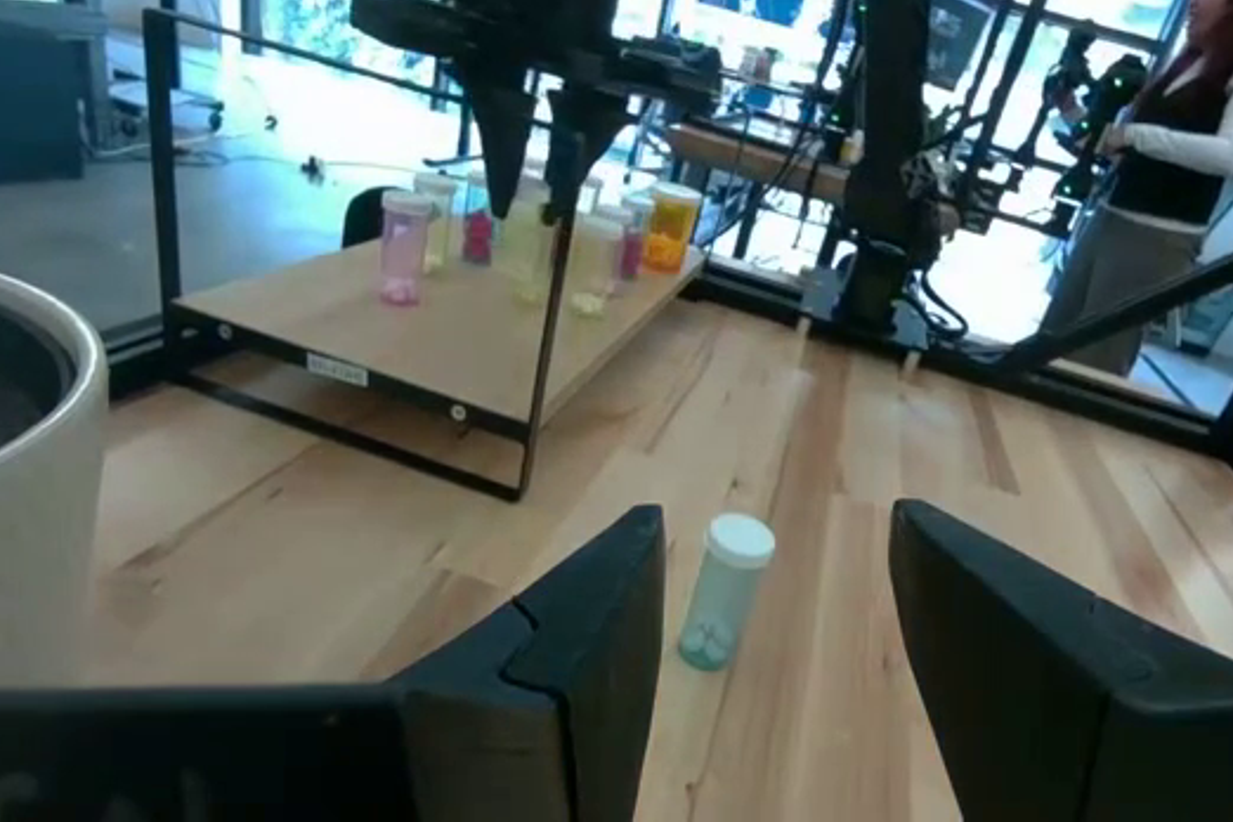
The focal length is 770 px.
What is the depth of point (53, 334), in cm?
16.9
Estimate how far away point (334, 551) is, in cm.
32.5
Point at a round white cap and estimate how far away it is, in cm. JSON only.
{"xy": [738, 542], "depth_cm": 29.9}
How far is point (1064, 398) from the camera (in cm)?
74.0
